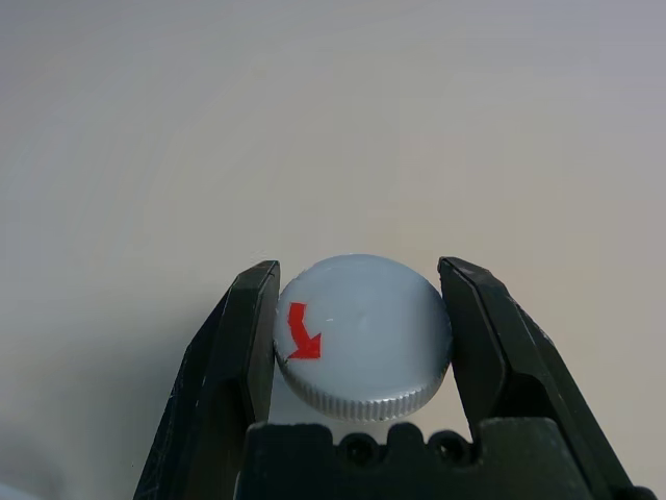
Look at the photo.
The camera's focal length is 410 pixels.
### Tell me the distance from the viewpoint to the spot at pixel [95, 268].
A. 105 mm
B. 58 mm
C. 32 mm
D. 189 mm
D

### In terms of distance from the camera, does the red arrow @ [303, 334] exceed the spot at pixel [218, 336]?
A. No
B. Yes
B

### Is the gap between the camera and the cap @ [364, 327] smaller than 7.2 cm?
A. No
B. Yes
A

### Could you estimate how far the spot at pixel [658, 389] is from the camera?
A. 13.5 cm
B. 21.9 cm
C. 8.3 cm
A

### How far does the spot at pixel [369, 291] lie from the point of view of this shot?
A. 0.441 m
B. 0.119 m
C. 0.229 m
B

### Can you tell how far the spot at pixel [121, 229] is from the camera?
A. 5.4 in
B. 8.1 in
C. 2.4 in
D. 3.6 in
B

